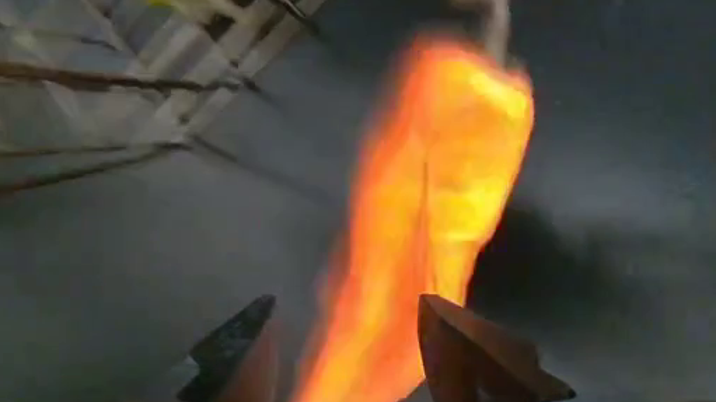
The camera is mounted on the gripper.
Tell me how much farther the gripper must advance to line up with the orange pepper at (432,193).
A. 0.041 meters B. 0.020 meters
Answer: B
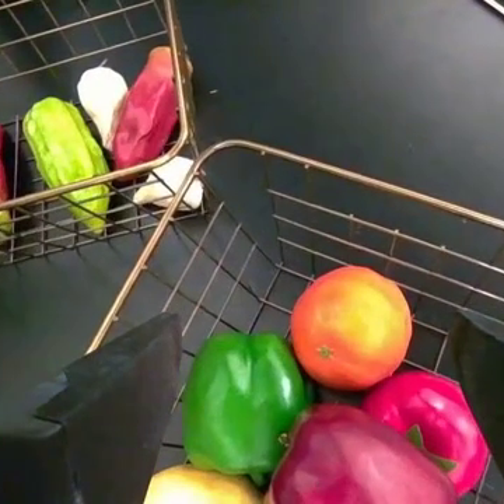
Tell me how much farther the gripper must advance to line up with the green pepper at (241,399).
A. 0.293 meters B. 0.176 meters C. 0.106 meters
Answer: C
